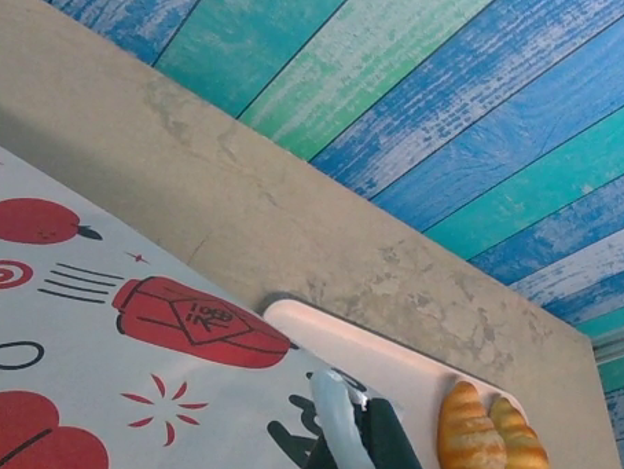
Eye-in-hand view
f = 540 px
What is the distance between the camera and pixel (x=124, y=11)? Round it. About 49 centimeters.
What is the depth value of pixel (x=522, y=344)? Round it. I'd say 72 centimeters.
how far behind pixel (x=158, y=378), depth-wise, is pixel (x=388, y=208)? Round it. Just about 45 centimeters.
